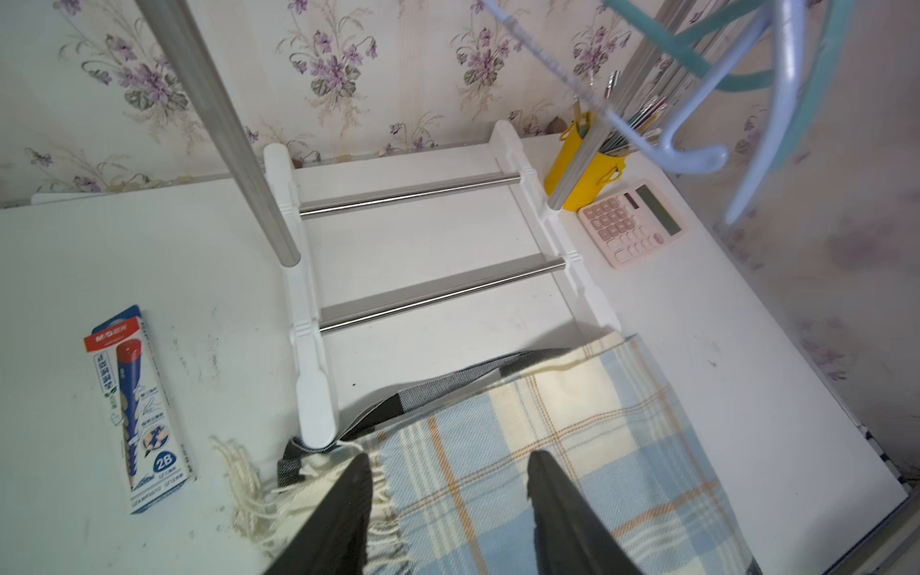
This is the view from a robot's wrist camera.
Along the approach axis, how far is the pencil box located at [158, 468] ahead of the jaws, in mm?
135
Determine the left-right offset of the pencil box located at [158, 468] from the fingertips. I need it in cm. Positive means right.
-28.0
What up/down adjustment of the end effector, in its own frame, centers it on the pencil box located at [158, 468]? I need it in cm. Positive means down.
19.5
